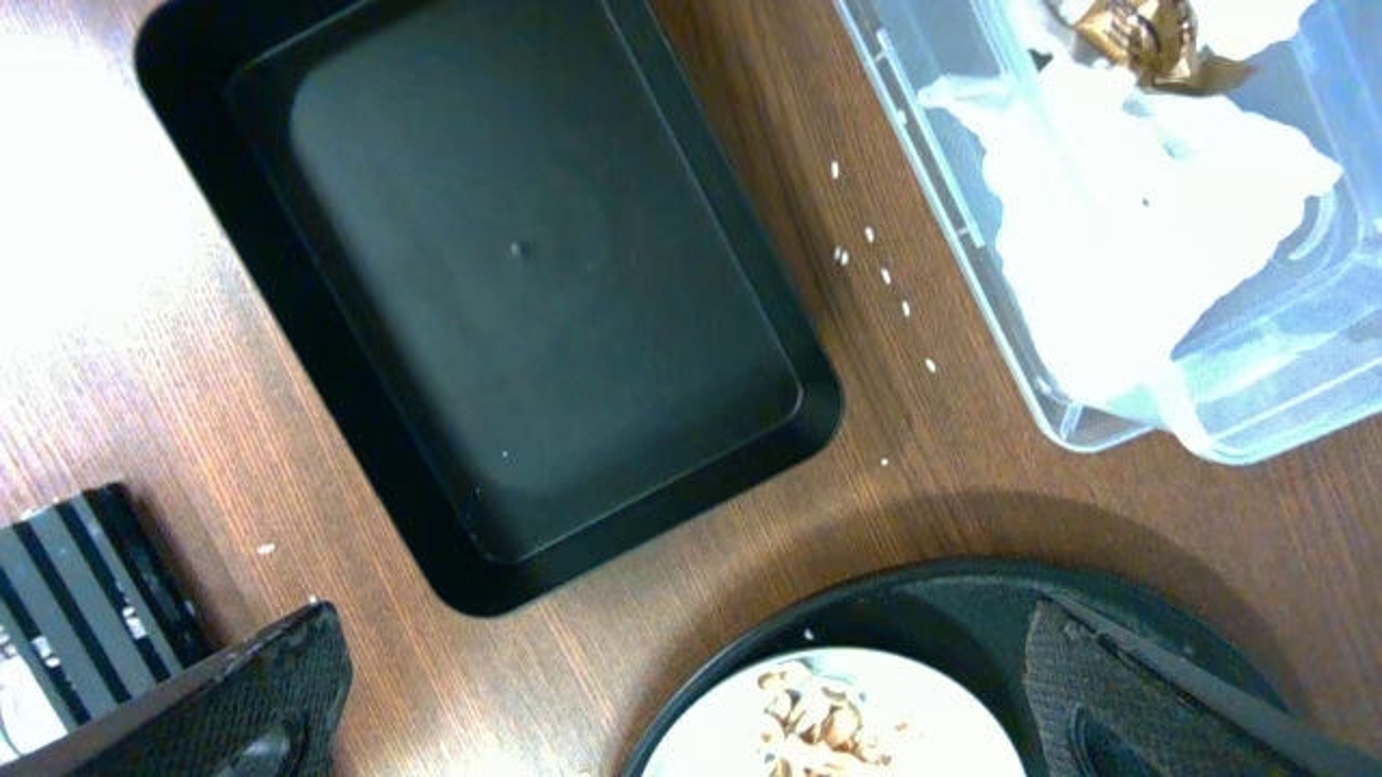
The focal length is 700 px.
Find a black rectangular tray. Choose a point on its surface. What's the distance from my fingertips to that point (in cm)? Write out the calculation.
Where the fingertips would meet: at (685, 640), depth ≈ 9.5 cm
Black rectangular tray: at (454, 154), depth ≈ 30.8 cm
Forward = object depth - fingertip depth = 30.8 - 9.5 = 21.3 cm
Right of the fingertips ≈ -10.4 cm
Down from the fingertips ≈ -13.9 cm
Straight-line distance = √(forward² + right² + down²) = √(21.3² + (-10.4)² + (-13.9)²) = 27.5 cm
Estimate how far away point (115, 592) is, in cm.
30.4
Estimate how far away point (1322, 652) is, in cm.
34.3
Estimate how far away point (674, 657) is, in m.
0.33
